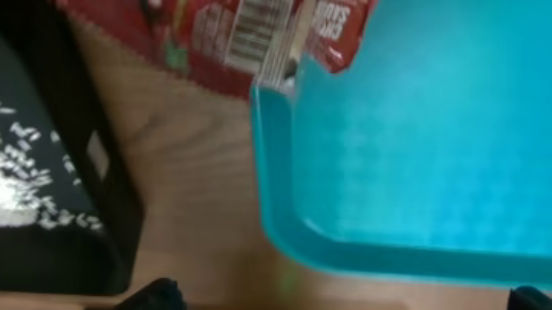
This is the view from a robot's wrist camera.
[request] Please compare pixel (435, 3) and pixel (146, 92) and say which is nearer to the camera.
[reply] pixel (435, 3)
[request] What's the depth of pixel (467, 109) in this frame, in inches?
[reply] around 8.6 inches
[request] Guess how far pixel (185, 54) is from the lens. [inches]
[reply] around 5.9 inches
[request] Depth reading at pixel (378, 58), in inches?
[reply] around 8.2 inches
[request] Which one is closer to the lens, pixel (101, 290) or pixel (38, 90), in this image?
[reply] pixel (38, 90)
